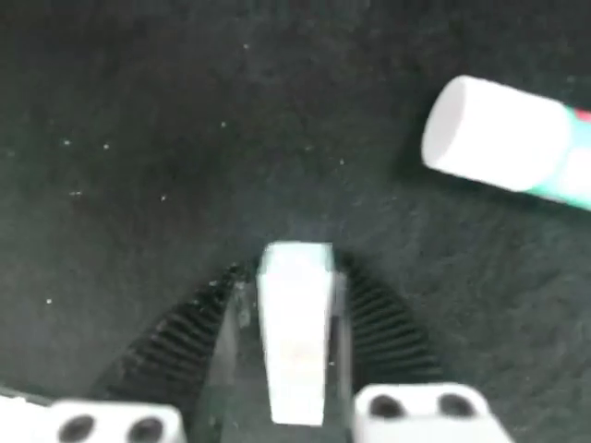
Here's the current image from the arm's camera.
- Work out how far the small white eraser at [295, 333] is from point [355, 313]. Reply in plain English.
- That's roughly 2.4cm.
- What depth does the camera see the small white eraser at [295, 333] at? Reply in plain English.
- Somewhere near 12.0cm.
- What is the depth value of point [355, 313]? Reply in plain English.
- The camera is 10.4cm from point [355, 313].
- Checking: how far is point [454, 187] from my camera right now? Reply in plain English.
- The camera is 11.2cm from point [454, 187].
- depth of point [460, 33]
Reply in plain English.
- 9.5cm.
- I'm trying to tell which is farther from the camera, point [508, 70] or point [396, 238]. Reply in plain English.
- Point [396, 238].
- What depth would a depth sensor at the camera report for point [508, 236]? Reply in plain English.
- 11.9cm from the camera.
